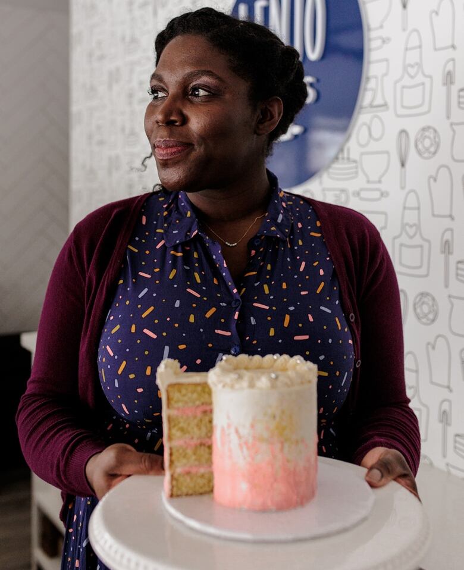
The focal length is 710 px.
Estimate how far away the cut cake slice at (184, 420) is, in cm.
79.0
